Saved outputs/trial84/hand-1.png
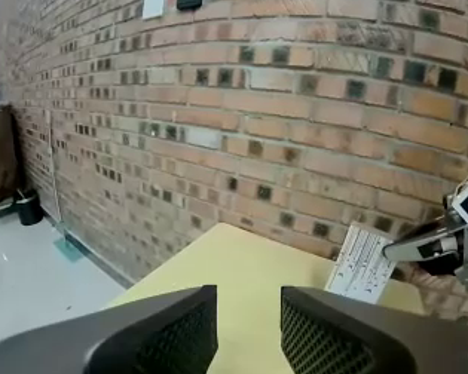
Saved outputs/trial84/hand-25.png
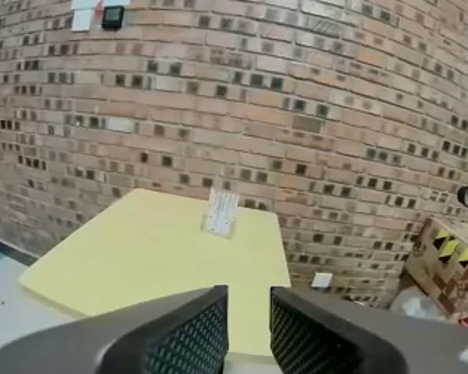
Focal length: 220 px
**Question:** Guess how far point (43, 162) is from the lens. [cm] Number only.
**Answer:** 92.5

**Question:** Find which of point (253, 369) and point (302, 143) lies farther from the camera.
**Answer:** point (302, 143)

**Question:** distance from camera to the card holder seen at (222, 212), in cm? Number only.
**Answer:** 68.4

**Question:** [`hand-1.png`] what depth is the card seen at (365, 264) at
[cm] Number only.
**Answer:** 32.0

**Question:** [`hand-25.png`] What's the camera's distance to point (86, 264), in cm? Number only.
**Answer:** 46.1

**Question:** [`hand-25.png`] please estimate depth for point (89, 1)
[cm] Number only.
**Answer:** 66.3

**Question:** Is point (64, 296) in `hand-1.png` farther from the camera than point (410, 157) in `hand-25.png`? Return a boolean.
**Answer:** true

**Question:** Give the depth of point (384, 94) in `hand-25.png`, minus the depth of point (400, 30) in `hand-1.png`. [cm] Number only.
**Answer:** 38.9

